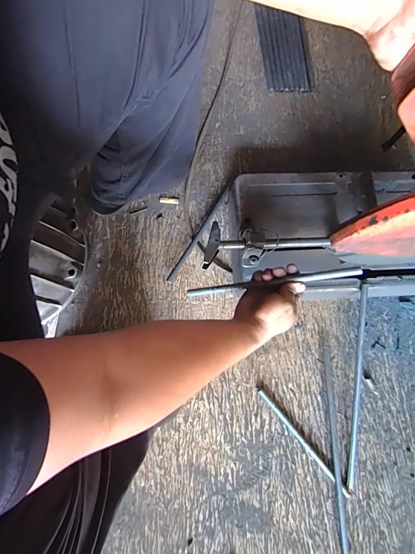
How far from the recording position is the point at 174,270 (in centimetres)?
64.1

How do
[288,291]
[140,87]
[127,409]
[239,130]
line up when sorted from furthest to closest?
[239,130]
[288,291]
[140,87]
[127,409]

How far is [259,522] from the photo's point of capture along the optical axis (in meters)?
0.575

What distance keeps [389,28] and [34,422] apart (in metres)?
0.354

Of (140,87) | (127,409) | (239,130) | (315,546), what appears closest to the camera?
(127,409)

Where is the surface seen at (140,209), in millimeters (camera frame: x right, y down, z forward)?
(-146, -147, 673)

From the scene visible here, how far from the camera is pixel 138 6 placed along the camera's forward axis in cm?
28.8

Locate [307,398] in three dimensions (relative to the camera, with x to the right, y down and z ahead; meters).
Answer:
(0.202, 0.245, 0.622)

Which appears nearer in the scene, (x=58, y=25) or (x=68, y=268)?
(x=58, y=25)

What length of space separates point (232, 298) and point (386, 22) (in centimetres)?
48.7

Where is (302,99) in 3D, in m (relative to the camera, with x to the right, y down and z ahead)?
(0.227, -0.425, 0.738)

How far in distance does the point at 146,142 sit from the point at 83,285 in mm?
322

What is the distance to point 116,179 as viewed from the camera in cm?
54.6

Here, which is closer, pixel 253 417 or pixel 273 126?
pixel 253 417

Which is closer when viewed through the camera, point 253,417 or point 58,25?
point 58,25

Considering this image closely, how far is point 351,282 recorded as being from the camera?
59.8 cm

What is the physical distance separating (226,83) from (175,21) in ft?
1.599

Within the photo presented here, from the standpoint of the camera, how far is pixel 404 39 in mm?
221

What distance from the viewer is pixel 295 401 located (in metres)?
0.619

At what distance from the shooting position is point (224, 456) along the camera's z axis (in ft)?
1.950

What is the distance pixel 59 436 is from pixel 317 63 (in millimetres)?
911

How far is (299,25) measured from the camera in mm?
753

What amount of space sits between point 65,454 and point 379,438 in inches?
24.74
